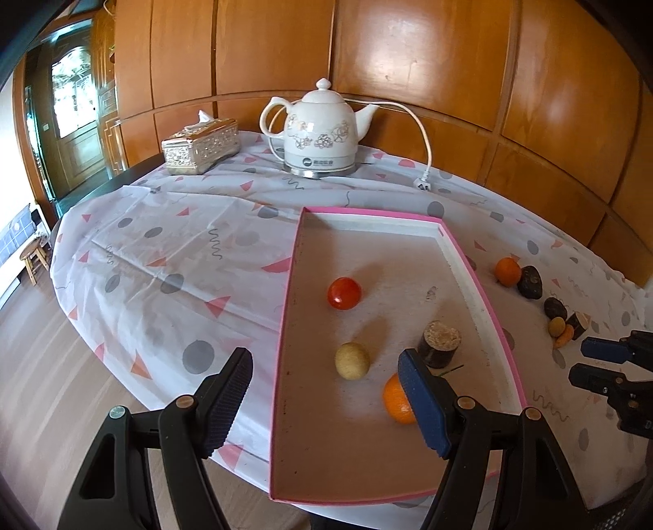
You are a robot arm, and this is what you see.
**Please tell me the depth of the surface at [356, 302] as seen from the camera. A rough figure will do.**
9 in.

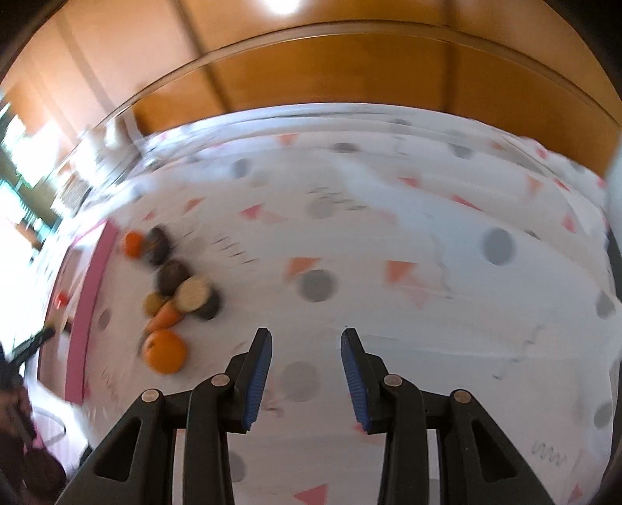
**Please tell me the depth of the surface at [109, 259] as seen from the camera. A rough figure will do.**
11 in.

